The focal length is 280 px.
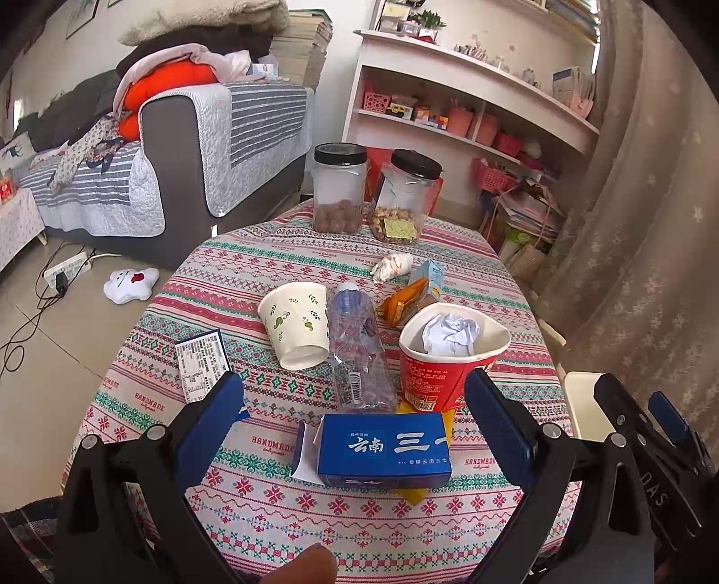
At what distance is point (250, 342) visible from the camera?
29.1 cm

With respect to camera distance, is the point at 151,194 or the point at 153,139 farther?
the point at 151,194

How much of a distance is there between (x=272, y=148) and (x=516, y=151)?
0.997 metres

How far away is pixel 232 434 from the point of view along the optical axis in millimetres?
210

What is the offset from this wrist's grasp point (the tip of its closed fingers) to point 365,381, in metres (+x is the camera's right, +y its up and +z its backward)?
(0.010, -0.038, -0.103)

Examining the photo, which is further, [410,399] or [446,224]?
[446,224]

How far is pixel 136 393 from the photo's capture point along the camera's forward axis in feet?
0.674

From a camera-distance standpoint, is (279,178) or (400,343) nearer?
(400,343)

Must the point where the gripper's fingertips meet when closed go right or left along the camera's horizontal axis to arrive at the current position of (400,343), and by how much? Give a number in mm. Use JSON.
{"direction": "right", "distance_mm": 40}

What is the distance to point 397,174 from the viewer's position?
1.404ft

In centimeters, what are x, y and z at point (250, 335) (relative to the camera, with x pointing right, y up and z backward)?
(-11.8, -4.3, -29.7)

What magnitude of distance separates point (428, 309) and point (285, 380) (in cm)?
16.0

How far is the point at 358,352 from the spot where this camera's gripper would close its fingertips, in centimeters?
13.1

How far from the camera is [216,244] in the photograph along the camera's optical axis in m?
0.417

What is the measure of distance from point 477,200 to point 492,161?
0.233 meters

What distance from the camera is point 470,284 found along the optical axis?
457mm

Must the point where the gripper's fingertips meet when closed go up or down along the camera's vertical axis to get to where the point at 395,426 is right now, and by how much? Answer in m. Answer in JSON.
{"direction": "down", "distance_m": 0.064}

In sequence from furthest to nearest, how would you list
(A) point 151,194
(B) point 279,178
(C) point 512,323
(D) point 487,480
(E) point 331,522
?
(B) point 279,178 > (A) point 151,194 > (C) point 512,323 > (D) point 487,480 > (E) point 331,522

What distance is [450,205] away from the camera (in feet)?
4.285

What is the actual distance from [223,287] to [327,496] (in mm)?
285

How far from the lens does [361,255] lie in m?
0.457

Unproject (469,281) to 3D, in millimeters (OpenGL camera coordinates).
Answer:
(206, 28, -464)

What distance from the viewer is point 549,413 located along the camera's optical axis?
10.90 inches

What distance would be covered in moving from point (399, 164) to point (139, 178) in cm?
57.9

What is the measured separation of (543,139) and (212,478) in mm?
1443

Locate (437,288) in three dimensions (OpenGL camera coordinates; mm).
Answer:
(108, 12, -349)

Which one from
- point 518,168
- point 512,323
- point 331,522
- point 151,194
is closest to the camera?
point 331,522
